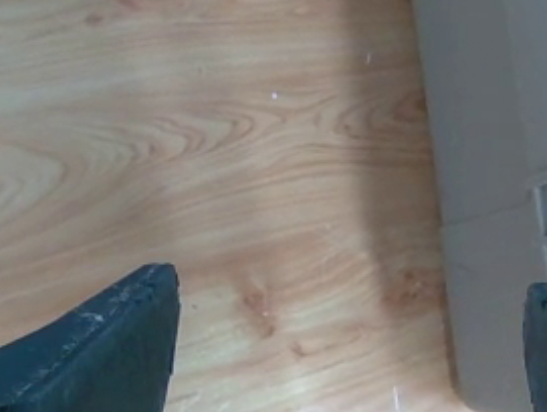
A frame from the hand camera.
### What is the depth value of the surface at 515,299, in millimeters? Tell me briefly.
Maybe 357 mm.

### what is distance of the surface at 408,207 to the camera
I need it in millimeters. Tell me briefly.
Close to 455 mm.

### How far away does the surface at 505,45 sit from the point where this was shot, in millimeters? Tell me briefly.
347 mm or so.

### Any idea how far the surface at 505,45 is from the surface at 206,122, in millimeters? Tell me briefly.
Just about 163 mm.

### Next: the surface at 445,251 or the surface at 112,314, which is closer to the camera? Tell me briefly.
Looks like the surface at 112,314.

